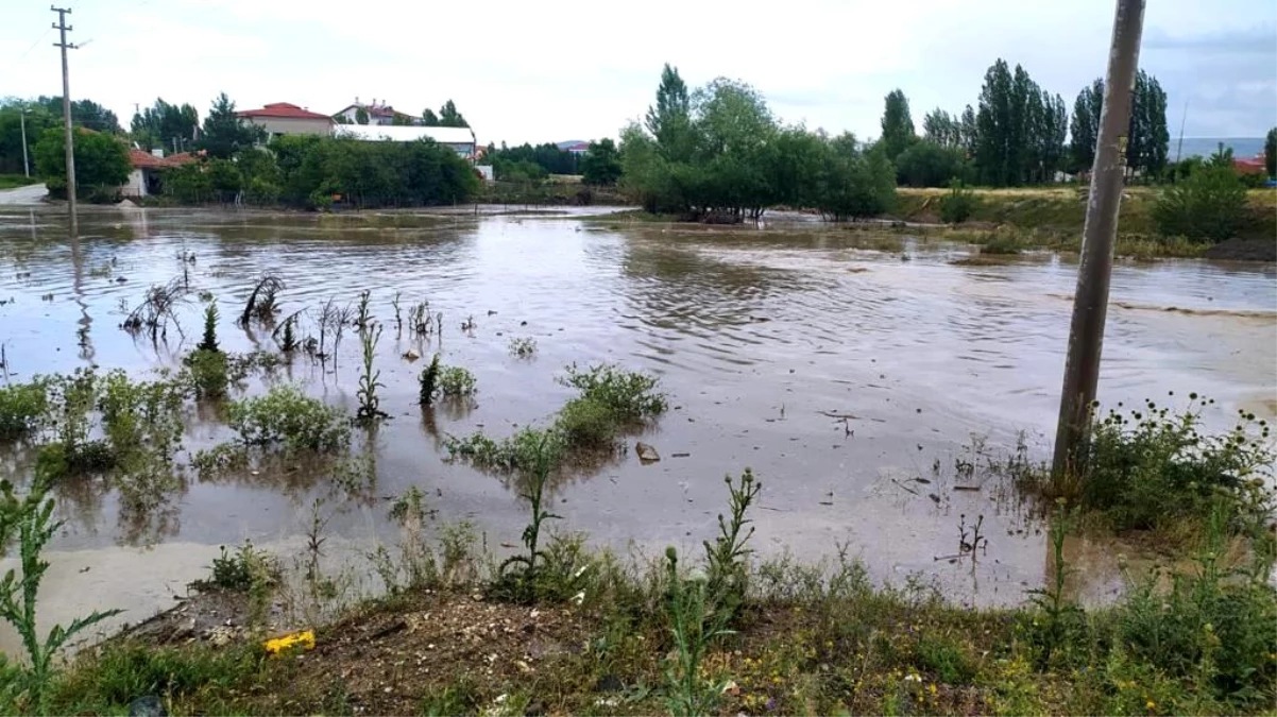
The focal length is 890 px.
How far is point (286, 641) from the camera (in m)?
4.30
